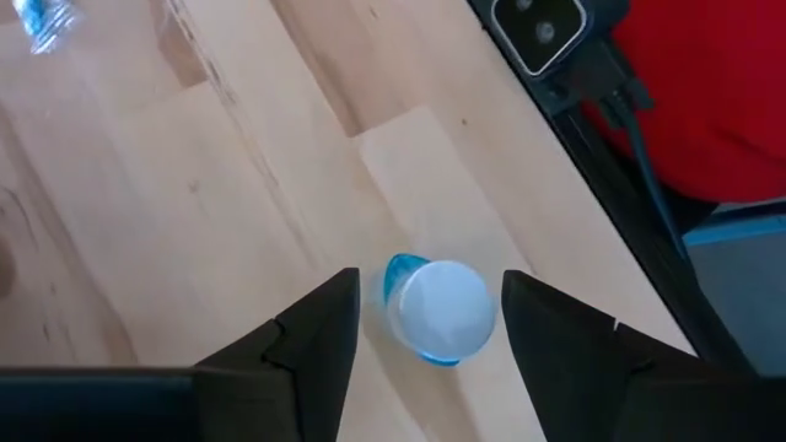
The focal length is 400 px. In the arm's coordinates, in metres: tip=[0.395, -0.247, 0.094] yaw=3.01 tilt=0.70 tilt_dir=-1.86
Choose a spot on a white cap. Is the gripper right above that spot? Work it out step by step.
White cap: at (440, 310)
Spot straight below the gripper: (432, 293)
Error right in the image ≈ -0.001 m
Error up in the image ≈ -0.006 m
Image right, in the arm's axes = (cos(yaw), sin(yaw)) = (cos(3.01), sin(3.01)) = (-0.991, 0.131)
Image up, in the arm's axes = (-sin(yaw), cos(yaw)) = (-0.131, -0.991)
Move = error right * image right + error up * image up = -0.001 * (-0.991, 0.131) + (-0.006) * (-0.131, -0.991) = (0.002, 0.006) m
Goal = tip + move = (0.395, -0.247) + (0.002, 0.006) = (0.397, -0.241) m
Length of the move = sqrt(0.002^2 + 0.006^2) = 0.006 m
Lined up (within 0.02 m)? 0.006 < 0.02, so yes
